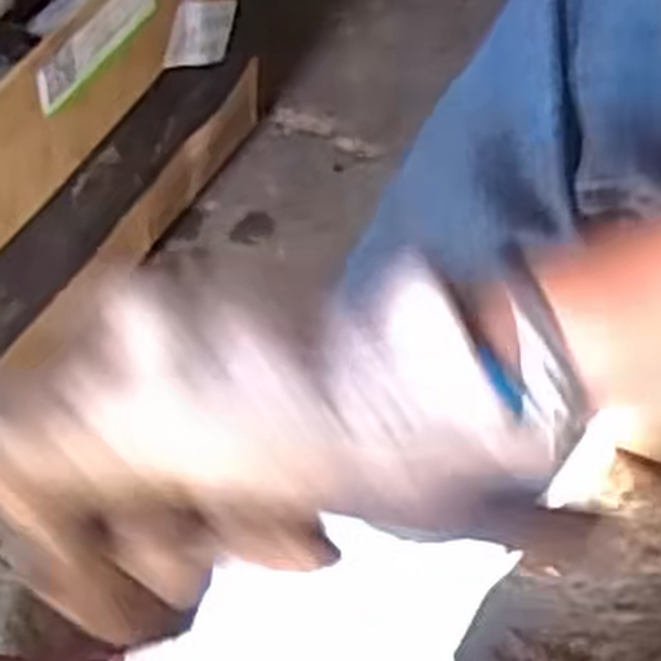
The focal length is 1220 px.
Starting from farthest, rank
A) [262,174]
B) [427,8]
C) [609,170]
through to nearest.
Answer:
[427,8] → [262,174] → [609,170]

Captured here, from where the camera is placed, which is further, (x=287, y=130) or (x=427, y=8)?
(x=427, y=8)

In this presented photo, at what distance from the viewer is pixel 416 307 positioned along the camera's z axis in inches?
11.75

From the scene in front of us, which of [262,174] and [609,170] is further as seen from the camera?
[262,174]

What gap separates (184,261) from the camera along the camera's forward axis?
0.833 metres

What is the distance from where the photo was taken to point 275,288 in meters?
0.832

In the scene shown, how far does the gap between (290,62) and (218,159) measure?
0.136m

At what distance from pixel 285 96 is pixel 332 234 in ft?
0.428

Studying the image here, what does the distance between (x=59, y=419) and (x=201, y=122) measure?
1.757 feet

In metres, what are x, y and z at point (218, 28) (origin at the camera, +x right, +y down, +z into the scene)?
(-0.070, -0.187, 0.767)

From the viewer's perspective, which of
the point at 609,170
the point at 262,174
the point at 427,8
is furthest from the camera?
the point at 427,8

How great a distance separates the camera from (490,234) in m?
0.470

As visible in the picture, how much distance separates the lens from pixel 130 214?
2.564 ft

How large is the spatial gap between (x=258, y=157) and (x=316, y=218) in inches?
2.54

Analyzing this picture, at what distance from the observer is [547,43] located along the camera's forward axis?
18.15 inches

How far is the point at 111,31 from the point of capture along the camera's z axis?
2.099 feet

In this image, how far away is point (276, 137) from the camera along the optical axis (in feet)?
2.972

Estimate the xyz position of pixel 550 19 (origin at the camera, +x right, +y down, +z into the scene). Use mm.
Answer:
(80, -114, 462)

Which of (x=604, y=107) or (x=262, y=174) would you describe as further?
(x=262, y=174)

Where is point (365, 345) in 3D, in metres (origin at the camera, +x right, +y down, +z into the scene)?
(0.008, 0.004, 0.291)

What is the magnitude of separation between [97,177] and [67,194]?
2.5 centimetres

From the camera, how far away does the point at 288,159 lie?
0.901m

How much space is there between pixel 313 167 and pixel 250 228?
0.075m
